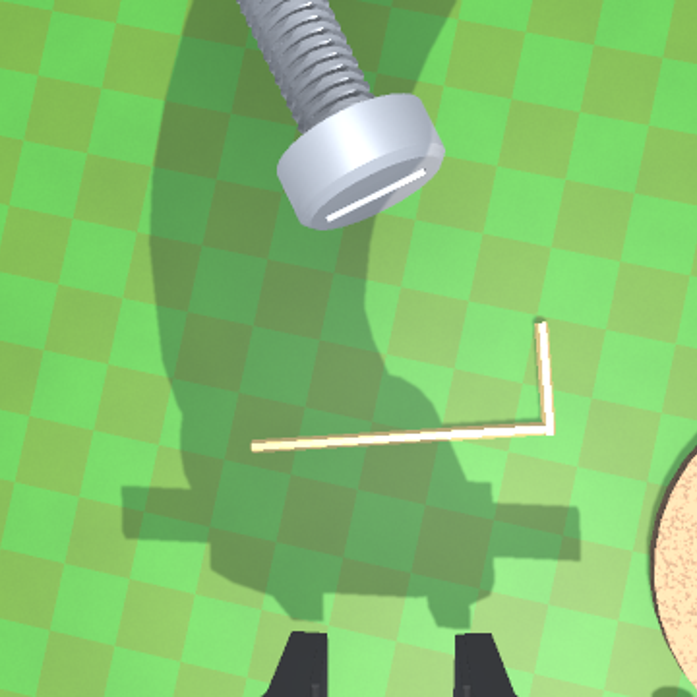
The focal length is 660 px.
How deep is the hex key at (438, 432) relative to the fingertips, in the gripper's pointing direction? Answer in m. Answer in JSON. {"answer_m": 0.028}
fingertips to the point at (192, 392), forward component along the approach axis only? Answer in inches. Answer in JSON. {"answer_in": 1.4}
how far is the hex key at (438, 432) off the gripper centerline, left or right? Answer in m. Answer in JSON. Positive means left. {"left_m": -0.012}
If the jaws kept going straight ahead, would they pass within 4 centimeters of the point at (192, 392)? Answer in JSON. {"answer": false}
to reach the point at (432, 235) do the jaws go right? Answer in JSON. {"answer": true}
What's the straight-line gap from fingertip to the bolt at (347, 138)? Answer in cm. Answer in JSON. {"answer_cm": 11.8}
